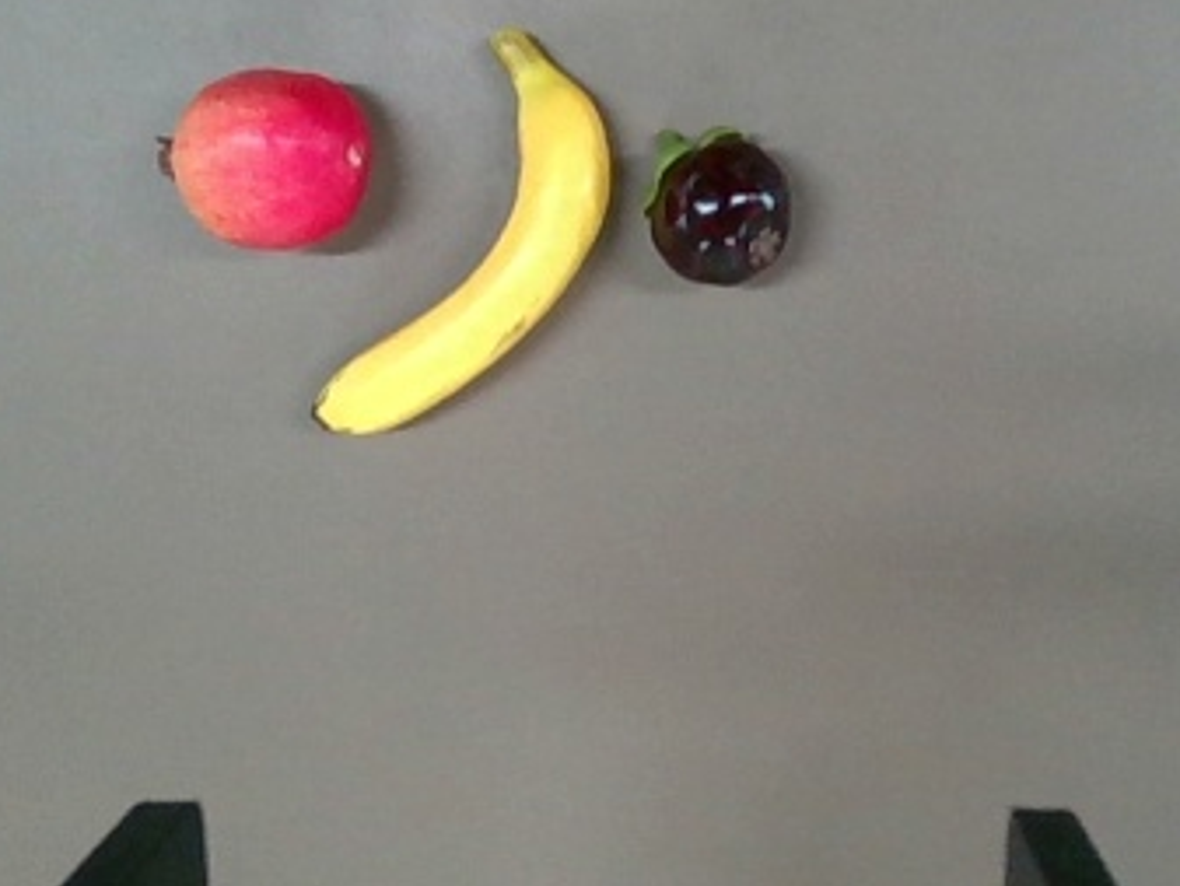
(1) Does the plain red round fruit near (x=271, y=152) measure less than 0.04 metres from side to side?
A) No B) Yes
Solution: A
(2) Could you tell me how far apart the plain red round fruit near (x=271, y=152) and the long curved yellow banana near (x=435, y=355) really are?
A) 0.05 metres B) 0.02 metres C) 0.11 metres
Solution: C
(3) How far away does the plain red round fruit near (x=271, y=152) sit from the point where this was shot?
A) 0.84 metres B) 2.06 metres C) 1.31 metres D) 0.53 metres
Solution: D
